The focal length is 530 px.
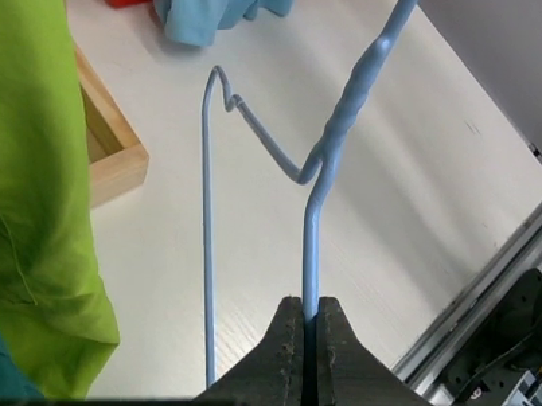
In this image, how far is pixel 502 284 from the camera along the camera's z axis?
572mm

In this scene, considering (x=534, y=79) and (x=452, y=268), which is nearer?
(x=452, y=268)

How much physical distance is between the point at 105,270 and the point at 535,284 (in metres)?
0.46

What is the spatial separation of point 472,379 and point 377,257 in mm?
157

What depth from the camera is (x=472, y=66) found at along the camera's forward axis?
73.2cm

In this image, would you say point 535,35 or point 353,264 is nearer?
point 353,264

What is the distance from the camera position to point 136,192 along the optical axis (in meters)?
0.47

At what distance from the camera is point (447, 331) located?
1.736 feet

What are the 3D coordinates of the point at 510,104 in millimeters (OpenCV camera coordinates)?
(344, -142, 743)

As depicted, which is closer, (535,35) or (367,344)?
(367,344)

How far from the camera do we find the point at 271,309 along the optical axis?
47.5 cm

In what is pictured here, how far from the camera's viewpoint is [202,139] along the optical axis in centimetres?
51.7

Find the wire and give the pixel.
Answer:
[340,125]

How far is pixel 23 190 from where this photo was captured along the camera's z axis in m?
0.18

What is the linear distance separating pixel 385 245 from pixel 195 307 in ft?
0.69

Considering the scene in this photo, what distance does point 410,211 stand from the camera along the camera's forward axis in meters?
0.57

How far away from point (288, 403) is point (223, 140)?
0.46 m

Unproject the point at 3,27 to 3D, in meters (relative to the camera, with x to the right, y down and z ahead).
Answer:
(-0.056, -0.037, 0.120)
